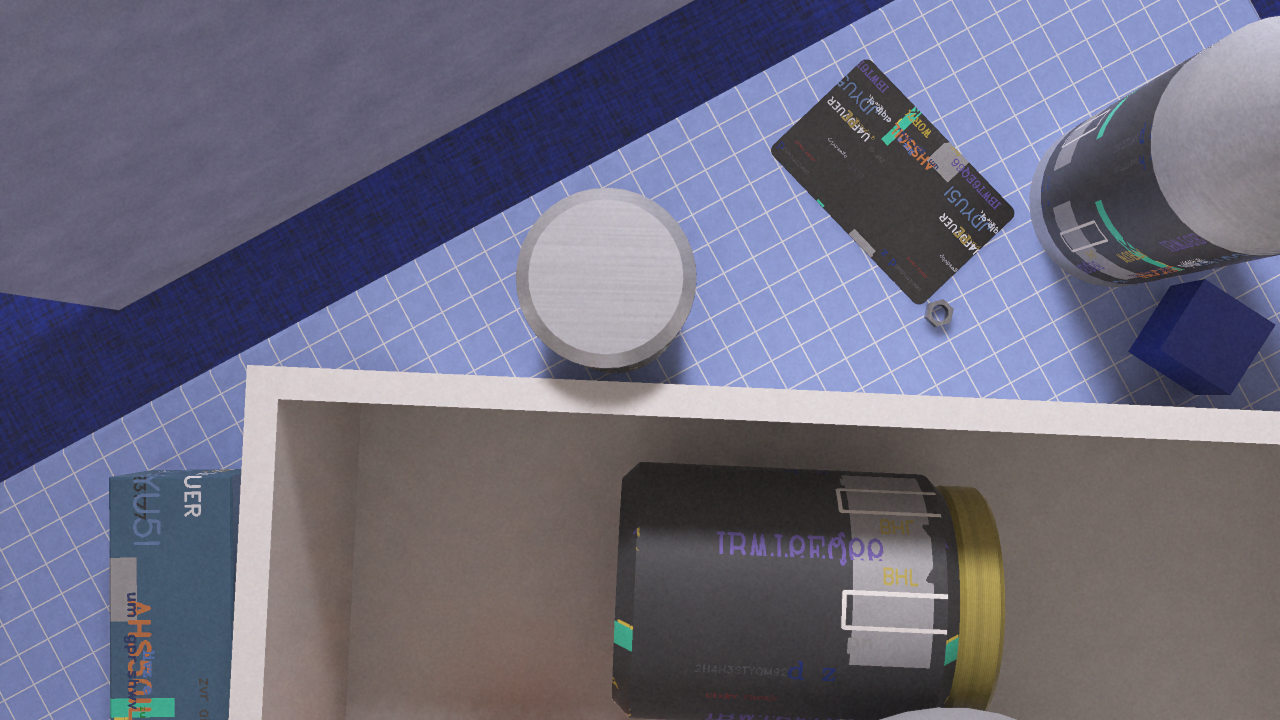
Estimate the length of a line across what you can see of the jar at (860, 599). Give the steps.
True size: about 12.6 cm
Edges: (616, 589), (1004, 606)
Apparent size = sqrt((1004 - 616)^2 + (606 - 589)^2) = 388 px
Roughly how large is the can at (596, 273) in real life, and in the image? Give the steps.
True size: about 5.2 cm
Edges: (525, 238), (686, 318)
Apparent size = sqrt((686 - 525)^2 + (318 - 238)^2) = 180 px
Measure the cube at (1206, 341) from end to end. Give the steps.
True size: about 3.9 cm
Edges: (1156, 309), (1247, 367)
Apparent size = sqrt((1247 - 1156)^2 + (367 - 309)^2) = 108 px
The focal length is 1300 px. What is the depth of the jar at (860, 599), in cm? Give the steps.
Distance = focal length * true size / apparent size = 1300 * 12.6 / 388 = 42.2 cm
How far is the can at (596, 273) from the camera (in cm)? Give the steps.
Distance = focal length * true size / apparent size = 1300 * 5.2 / 180 = 37.6 cm
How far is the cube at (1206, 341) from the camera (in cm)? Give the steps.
Distance = focal length * true size / apparent size = 1300 * 3.9 / 108 = 46.9 cm
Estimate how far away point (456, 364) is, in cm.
50.9
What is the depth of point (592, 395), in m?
0.39
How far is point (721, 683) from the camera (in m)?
0.42
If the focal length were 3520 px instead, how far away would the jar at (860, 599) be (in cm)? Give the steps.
Distance = focal length * true size / apparent size = 3520 * 12.6 / 388 = 114.3 cm
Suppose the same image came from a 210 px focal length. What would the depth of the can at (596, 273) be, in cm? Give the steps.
Distance = focal length * true size / apparent size = 210 * 5.2 / 180 = 6.1 cm
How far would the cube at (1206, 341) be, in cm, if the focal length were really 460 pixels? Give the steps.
Distance = focal length * true size / apparent size = 460 * 3.9 / 108 = 16.6 cm
